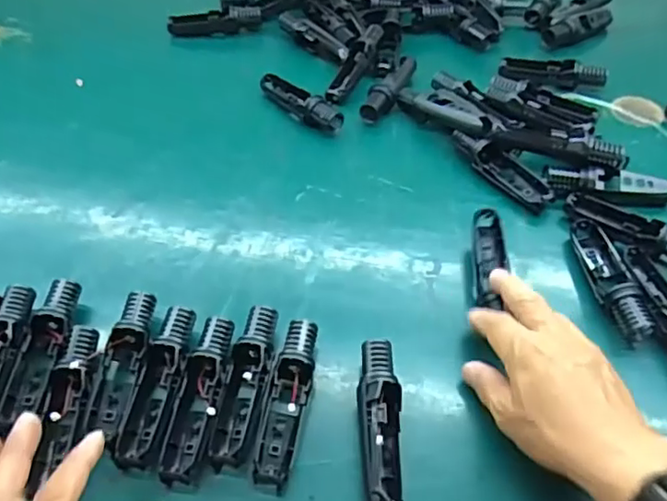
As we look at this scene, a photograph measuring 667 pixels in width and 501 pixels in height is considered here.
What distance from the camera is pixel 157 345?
17.81 inches

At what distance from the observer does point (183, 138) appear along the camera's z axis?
2.179 ft

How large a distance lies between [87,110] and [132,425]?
41.7cm

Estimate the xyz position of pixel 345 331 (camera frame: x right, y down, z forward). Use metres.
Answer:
(0.009, 0.065, 0.484)

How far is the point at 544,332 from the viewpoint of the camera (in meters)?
0.40

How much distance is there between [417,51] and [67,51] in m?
0.45

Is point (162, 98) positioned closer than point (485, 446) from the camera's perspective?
No

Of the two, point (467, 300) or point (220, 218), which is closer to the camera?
point (467, 300)

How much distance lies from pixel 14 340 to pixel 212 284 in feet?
0.51

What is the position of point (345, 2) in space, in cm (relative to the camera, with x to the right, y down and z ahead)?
(1.5, -33.2, 80.1)

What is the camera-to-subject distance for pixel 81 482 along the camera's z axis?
0.33m

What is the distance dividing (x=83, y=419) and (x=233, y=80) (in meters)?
0.47

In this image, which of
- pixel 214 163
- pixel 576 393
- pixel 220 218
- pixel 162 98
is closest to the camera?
pixel 576 393

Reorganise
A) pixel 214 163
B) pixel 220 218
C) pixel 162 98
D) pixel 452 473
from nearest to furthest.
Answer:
1. pixel 452 473
2. pixel 220 218
3. pixel 214 163
4. pixel 162 98

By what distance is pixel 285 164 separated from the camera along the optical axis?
2.050 feet

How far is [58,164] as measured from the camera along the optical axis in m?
0.63

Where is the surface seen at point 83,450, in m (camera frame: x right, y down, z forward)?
(-0.144, 0.116, 0.345)

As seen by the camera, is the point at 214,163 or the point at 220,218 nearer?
the point at 220,218

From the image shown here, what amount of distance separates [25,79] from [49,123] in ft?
0.30

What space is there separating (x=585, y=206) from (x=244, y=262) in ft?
1.05

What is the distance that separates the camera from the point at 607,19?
2.610 feet

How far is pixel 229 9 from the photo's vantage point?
78.6 centimetres

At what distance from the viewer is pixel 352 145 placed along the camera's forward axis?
0.65 m
